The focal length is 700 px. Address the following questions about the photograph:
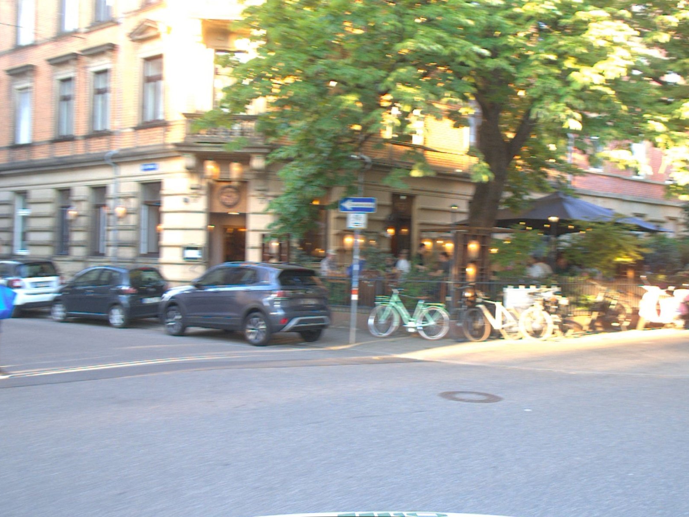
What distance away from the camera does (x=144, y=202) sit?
857 inches

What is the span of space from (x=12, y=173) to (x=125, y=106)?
264 inches

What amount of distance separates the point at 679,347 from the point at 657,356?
5.27 feet

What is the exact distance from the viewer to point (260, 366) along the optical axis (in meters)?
10.5

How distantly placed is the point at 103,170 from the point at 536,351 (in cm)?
1555

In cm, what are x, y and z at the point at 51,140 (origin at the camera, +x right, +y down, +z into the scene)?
(-1036, -398, 2475)

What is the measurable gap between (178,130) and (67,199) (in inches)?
271

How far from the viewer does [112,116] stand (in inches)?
893

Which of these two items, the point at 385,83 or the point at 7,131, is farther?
the point at 7,131

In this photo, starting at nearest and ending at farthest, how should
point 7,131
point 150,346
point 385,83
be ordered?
point 385,83 → point 150,346 → point 7,131

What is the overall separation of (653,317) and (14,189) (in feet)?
73.0

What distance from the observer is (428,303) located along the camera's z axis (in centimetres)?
1523

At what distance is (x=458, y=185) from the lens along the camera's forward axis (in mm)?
24698

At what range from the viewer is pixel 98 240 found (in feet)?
77.4

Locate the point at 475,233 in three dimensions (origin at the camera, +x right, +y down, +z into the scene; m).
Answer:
(3.30, -0.59, 17.51)

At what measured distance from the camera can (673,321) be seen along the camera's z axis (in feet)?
60.7

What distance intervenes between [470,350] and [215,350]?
4.91 metres

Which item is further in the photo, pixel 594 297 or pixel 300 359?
pixel 594 297

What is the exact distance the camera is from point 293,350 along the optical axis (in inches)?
512

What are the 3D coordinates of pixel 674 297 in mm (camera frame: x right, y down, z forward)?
(8876, 1014, 18583)

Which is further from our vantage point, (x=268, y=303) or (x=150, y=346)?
(x=268, y=303)

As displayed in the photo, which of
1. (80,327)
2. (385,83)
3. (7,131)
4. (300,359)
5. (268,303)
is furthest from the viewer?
(7,131)

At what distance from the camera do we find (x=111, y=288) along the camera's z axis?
55.8ft
